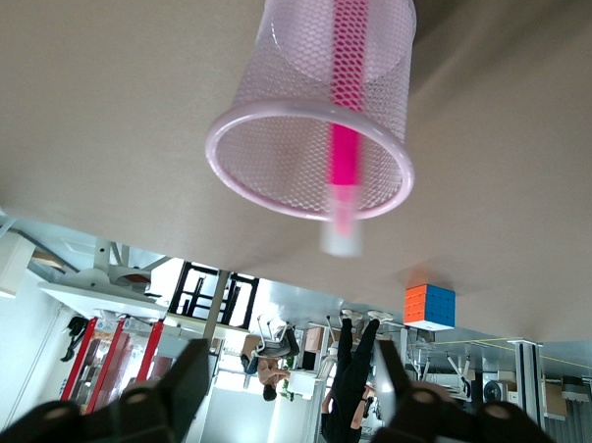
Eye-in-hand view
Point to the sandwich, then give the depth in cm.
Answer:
There isn't a sandwich in this view.
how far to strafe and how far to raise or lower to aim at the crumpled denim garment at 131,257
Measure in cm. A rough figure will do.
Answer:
I can't see the crumpled denim garment here.
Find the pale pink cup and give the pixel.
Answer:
286,129
